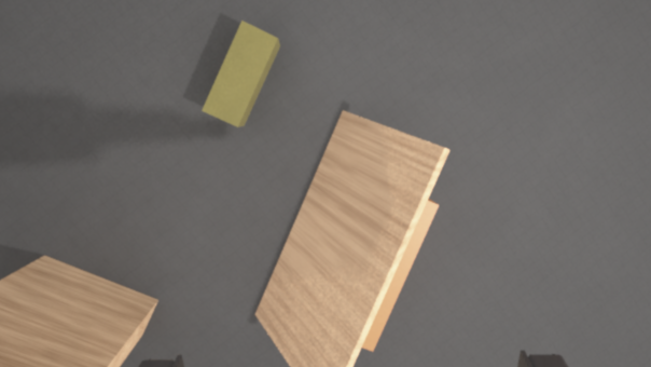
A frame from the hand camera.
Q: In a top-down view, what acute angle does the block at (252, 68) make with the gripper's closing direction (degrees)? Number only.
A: 64
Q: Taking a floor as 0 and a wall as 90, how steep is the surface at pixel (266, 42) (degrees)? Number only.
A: 0
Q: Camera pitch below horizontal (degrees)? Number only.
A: 80
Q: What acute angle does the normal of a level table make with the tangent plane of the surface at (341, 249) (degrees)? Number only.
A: 32
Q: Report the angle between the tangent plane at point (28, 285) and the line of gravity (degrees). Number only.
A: 0
